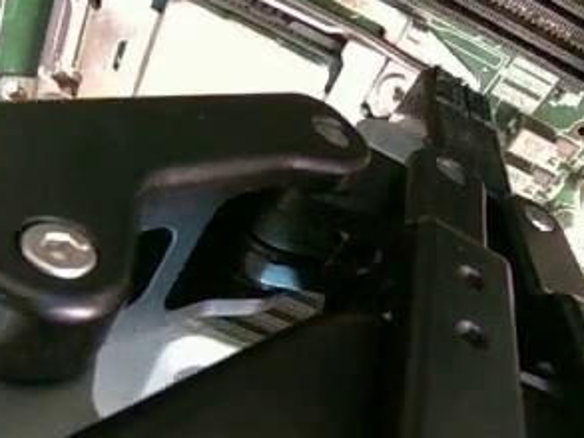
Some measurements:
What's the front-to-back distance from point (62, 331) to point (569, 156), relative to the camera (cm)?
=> 11.5 cm
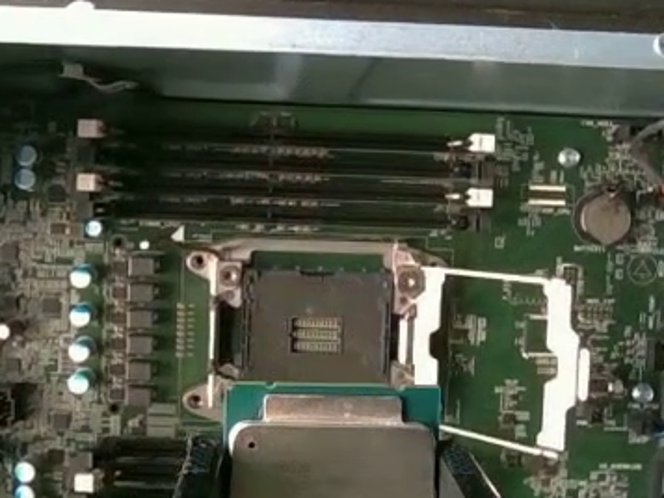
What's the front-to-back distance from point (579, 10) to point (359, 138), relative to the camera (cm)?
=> 14.6 cm
